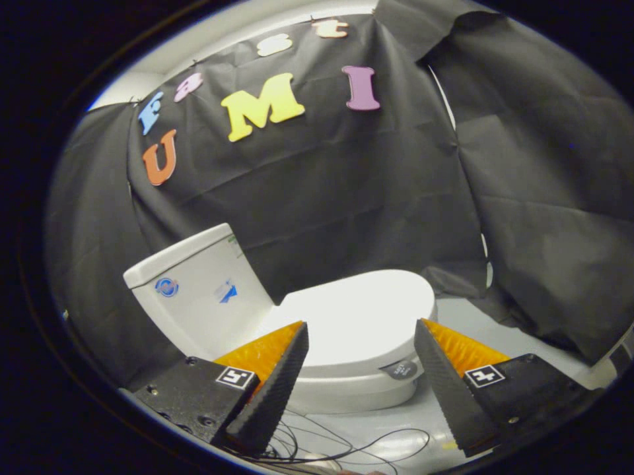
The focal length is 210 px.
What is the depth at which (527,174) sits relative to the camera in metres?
0.34

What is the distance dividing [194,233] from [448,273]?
1.31 m

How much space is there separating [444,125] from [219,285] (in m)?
0.99

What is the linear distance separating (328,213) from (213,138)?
73.2 cm

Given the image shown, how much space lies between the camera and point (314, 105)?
760mm

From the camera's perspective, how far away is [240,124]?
810mm

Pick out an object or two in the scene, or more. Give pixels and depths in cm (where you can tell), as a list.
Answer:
- tank (196, 290): 41.2 cm
- floor (510, 342)
- toilet bowl (358, 392)

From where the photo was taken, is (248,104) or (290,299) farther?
(248,104)

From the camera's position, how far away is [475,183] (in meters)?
0.59

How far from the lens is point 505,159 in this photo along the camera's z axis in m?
0.41

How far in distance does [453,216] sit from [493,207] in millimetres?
223

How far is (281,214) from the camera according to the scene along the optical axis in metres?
0.96

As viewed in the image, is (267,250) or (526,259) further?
(267,250)

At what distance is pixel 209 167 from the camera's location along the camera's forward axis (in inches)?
35.43

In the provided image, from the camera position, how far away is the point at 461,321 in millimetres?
589

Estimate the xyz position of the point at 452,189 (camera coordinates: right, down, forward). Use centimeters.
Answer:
(53.6, -23.4, 71.7)

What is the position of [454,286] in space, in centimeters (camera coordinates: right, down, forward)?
(61.5, 26.3, 79.6)
